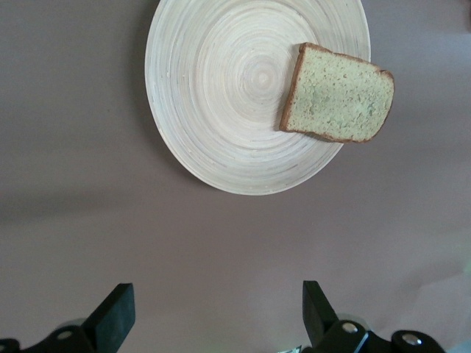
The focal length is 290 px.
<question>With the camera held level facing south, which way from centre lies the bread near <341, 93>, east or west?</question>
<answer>West.</answer>
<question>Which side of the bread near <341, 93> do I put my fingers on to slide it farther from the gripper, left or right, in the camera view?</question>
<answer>Left.</answer>
